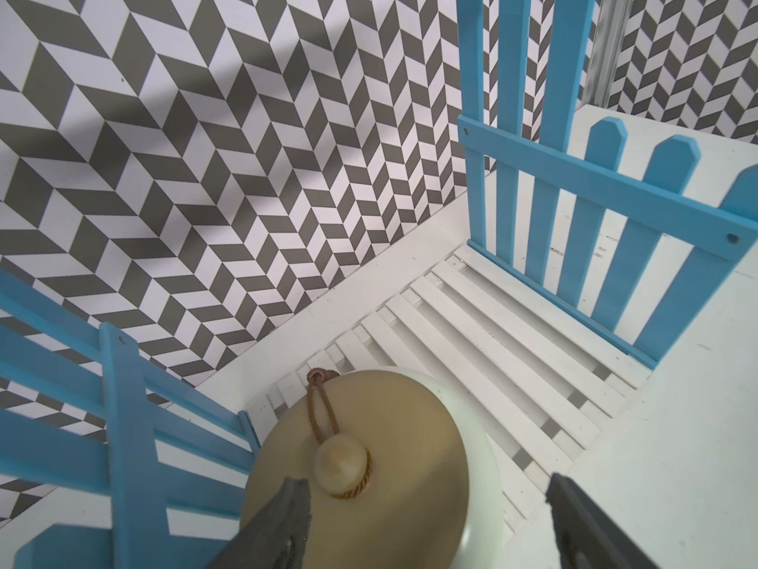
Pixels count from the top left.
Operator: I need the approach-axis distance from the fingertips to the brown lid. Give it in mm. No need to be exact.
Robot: 11 millimeters
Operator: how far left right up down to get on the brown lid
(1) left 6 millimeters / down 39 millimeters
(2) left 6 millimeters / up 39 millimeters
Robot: (1)
